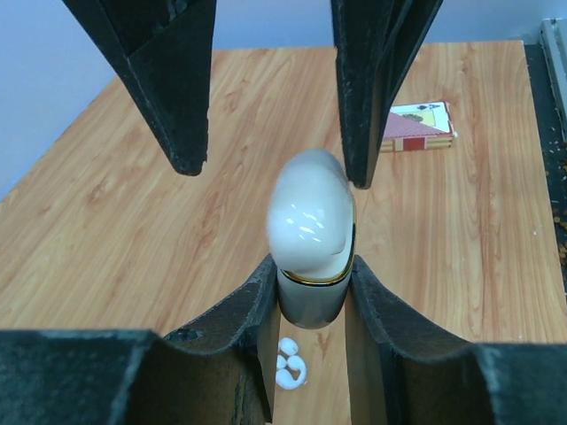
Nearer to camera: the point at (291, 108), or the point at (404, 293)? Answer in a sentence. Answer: I'd say the point at (404, 293).
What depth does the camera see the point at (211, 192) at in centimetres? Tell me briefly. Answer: Close to 49.5cm.
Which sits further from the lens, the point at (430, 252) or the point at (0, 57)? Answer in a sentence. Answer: The point at (0, 57) is the more distant one.
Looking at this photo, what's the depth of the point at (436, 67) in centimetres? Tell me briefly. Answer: About 55.9cm.
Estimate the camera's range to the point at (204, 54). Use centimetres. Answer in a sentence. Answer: The depth is 14.7cm.
